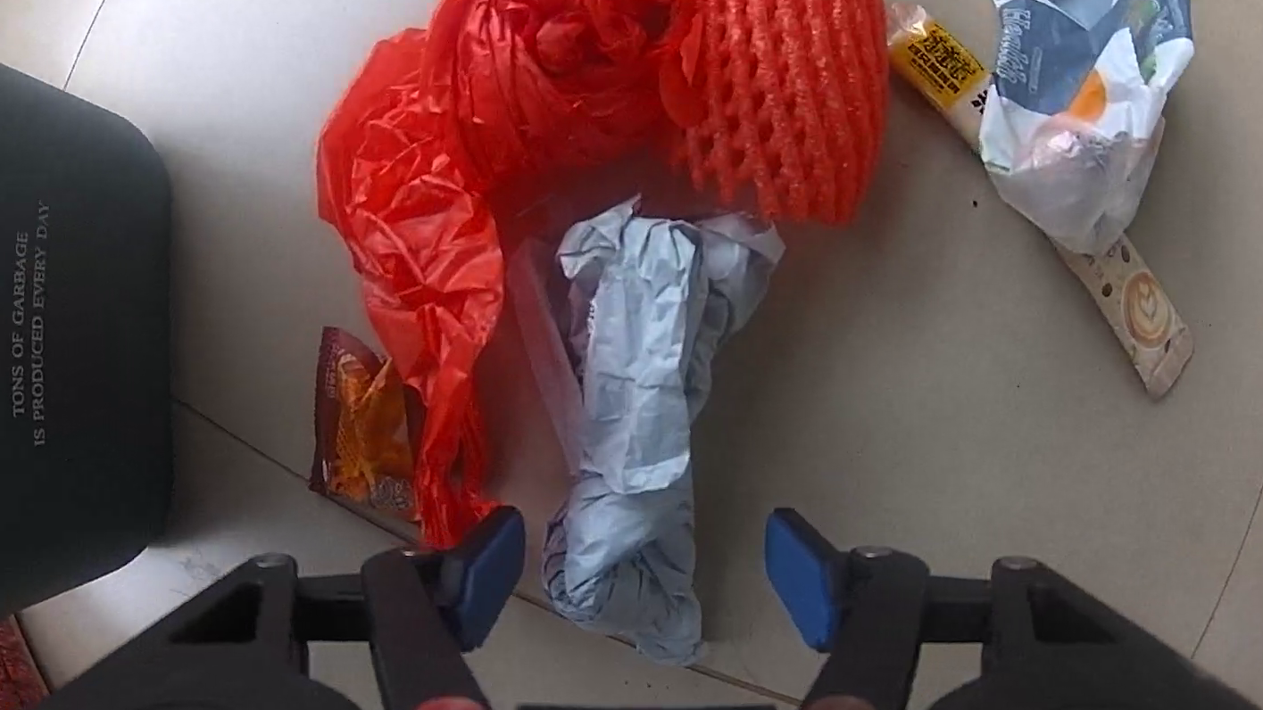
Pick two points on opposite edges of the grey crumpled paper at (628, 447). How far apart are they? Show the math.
Real span ≈ 9.4 cm
Edge pixels: (591, 629), (676, 219)
Span in pixels = √((676 − 591)² + (629 − 219)²) = 419 px
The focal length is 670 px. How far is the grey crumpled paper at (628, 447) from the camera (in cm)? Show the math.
Depth = focal length × real span / span in pixels = 670 × 9.4 / 419 = 15.0 cm
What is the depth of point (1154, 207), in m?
0.17
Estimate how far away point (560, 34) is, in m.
0.13
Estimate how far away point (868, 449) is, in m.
0.18
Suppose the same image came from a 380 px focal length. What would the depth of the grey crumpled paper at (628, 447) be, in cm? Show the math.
Depth = focal length × real span / span in pixels = 380 × 9.4 / 419 = 8.5 cm
